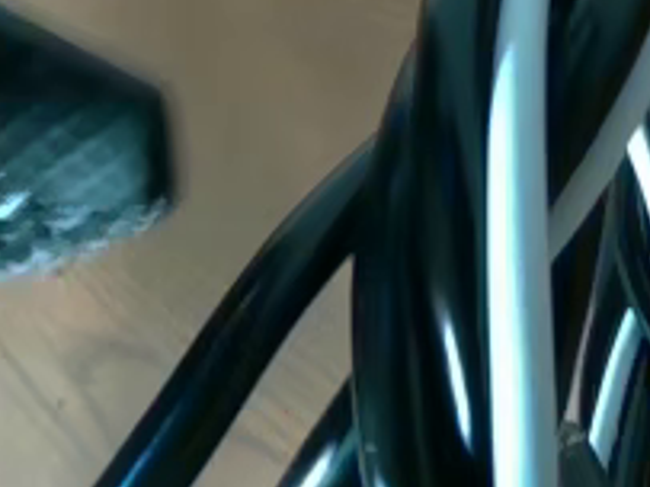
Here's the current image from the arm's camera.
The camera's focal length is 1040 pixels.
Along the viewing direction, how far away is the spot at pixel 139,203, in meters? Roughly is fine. It's about 0.11 m away.
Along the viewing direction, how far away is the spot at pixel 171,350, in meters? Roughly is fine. It's about 0.45 m away.
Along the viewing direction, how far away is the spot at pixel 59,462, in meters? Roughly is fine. It's about 0.56 m away.
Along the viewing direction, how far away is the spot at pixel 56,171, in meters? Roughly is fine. It's about 0.11 m away.
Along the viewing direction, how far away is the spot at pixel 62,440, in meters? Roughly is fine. It's about 0.55 m away.
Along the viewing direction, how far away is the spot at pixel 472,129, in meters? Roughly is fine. It's about 0.08 m away.
